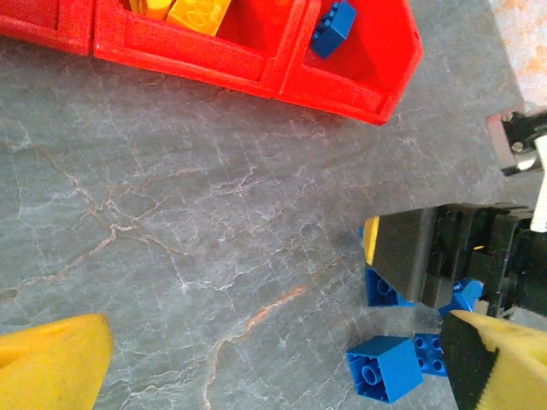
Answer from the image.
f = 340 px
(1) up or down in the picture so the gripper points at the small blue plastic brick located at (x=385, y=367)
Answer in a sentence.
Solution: Go down to aim at the small blue plastic brick located at (x=385, y=367).
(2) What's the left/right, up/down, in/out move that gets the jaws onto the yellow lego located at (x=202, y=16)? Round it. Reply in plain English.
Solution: To get to the yellow lego located at (x=202, y=16): 2 inches to the left, 4 inches up and 8 inches forward.
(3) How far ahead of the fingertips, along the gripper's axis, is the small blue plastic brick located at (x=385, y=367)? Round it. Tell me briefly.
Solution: 3 inches along the approach axis.
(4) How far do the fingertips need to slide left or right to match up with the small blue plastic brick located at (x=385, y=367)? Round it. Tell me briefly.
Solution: Estimate: 3 inches to the right.
